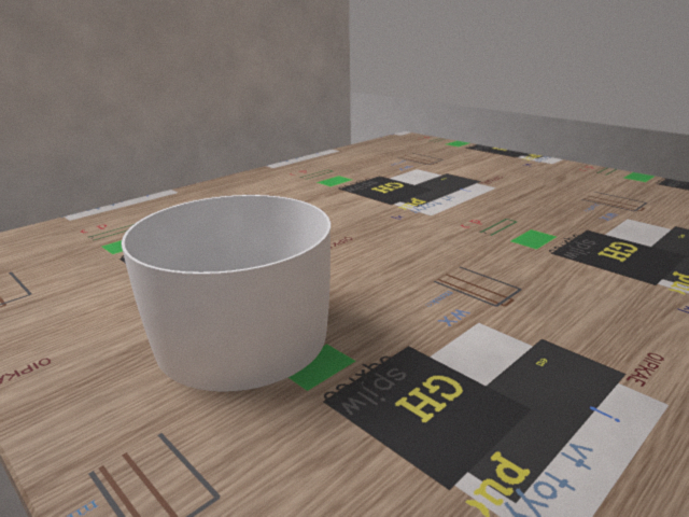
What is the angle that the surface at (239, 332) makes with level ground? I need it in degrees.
86°
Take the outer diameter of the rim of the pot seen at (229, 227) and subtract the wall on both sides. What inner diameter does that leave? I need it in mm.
128 mm
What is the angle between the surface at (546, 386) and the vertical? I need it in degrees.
90°
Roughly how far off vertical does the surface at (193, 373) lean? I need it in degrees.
7°
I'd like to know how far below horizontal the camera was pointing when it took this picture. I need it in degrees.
25°
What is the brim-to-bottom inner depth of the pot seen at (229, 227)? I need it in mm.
79 mm
